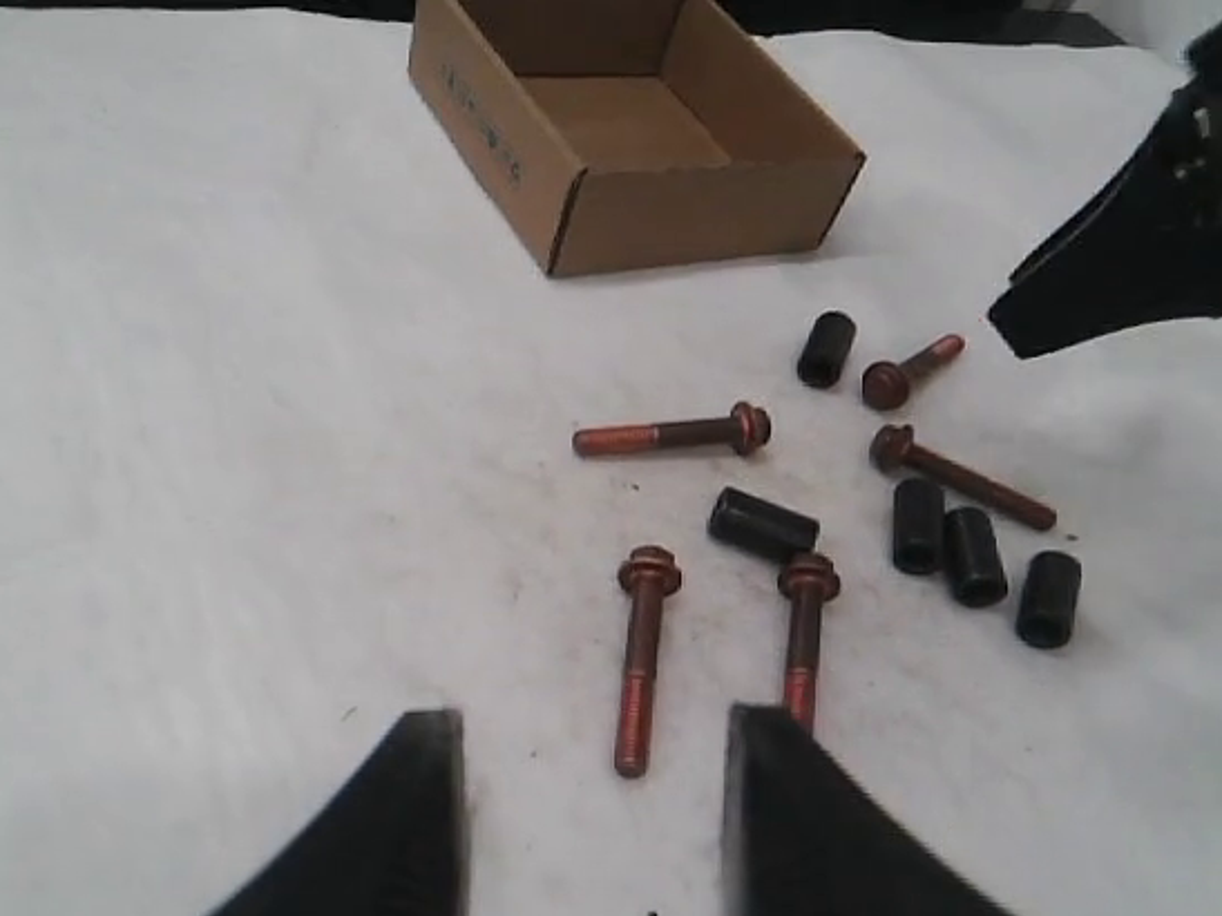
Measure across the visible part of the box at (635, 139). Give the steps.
True span ≈ 17.0 cm
Opposite edges: (450, 139), (850, 139)
Apparent span = 850 - 450 = 400 px
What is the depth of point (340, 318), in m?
0.38
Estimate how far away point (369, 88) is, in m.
0.48
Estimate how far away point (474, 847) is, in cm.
27.1
